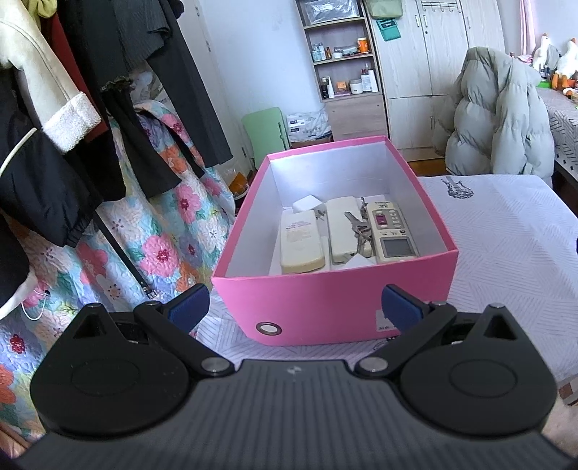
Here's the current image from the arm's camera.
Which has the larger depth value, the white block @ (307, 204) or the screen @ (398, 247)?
the white block
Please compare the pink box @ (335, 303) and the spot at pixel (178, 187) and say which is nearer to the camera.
the pink box @ (335, 303)
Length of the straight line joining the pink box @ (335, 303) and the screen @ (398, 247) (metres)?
0.147 m
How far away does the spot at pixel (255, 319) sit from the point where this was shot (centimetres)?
23.7 cm
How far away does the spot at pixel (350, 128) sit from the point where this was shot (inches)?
78.2 in
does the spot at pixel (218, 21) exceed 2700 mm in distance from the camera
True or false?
false
